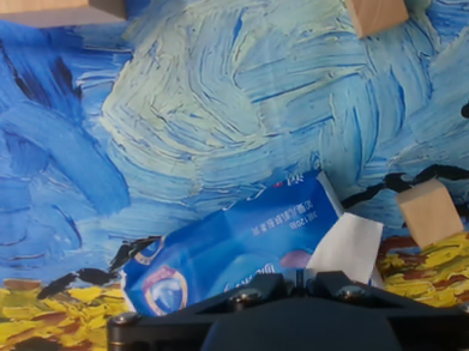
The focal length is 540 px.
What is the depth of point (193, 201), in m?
0.359
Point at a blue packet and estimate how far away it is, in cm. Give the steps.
Location: (259, 236)
Opposite edges: (128, 298), (339, 204)
Apparent size = sqrt((339 - 128)**2 + (298 - 204)**2) = 231 px
Actual size ~ 13.8 cm
Distance = focal length * actual size / apparent size = 540 * 13.8 / 231 = 32.3 cm
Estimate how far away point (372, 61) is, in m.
0.353
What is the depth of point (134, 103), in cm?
35.3
